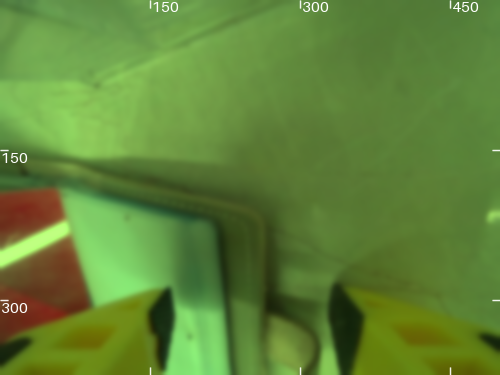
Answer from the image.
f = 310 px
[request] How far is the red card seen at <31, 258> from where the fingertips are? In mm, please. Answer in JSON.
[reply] {"estimate_mm": 97}
